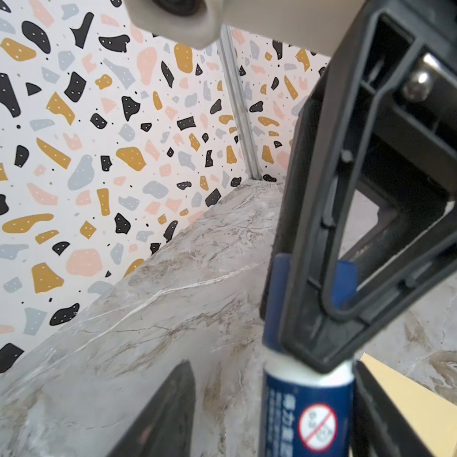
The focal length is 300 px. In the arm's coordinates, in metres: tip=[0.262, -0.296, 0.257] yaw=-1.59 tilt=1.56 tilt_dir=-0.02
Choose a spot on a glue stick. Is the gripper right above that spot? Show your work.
Glue stick: at (305, 419)
Spot straight below the gripper: below the image
Error right in the image ≈ 0.011 m
Error up in the image ≈ -0.018 m (measured in the arm's xy plane; from this camera angle, the point appears above the landing spot)
Image right, in the arm's axes = (cos(yaw), sin(yaw)) = (cos(-1.59), sin(-1.59)) = (-0.019, -1.000)
Image up, in the arm's axes = (-sin(yaw), cos(yaw)) = (1.000, -0.019)
Move = error right × image right + error up × image up = 0.011 × (-0.019, -1.000) + (-0.018) × (1.000, -0.019) = (-0.018, -0.011) m
New position = tip + move = (0.262, -0.296) + (-0.018, -0.011) = (0.244, -0.307) m
Length of the move = √((-0.018)² + (-0.011)²) = 0.021 m
Lined up (within 0.02 m)? 0.021 ≥ 0.02, so no
